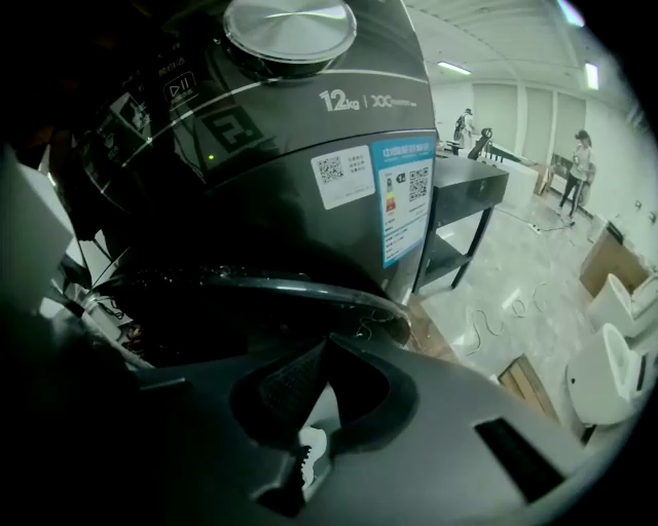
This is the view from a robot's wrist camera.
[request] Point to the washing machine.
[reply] (307,154)
